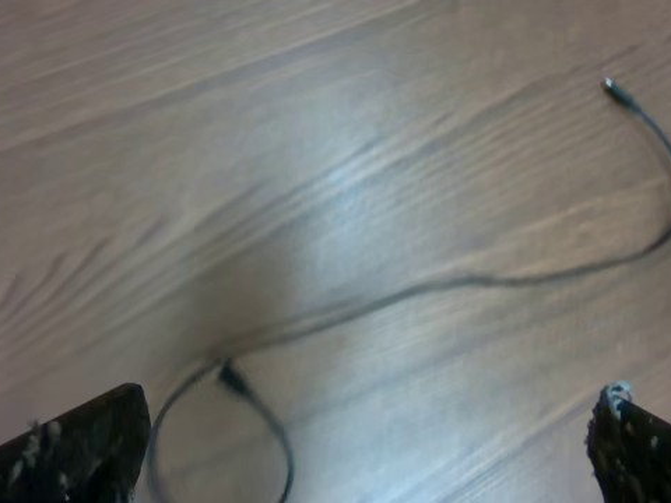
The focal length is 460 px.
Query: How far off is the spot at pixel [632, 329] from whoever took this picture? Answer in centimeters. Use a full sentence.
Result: The camera sees the spot at pixel [632, 329] at a depth of 40.5 centimeters.
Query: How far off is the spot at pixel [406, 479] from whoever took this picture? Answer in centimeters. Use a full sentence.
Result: The camera sees the spot at pixel [406, 479] at a depth of 39.5 centimeters.
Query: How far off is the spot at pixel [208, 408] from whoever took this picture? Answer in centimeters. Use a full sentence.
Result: The camera sees the spot at pixel [208, 408] at a depth of 38.2 centimeters.
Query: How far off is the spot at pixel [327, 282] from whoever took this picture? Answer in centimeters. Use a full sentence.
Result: The camera sees the spot at pixel [327, 282] at a depth of 38.6 centimeters.
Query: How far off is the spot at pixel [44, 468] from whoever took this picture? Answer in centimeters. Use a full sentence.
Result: The camera sees the spot at pixel [44, 468] at a depth of 7.0 centimeters.
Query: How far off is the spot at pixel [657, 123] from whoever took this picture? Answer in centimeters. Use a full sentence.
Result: The camera sees the spot at pixel [657, 123] at a depth of 40.2 centimeters.
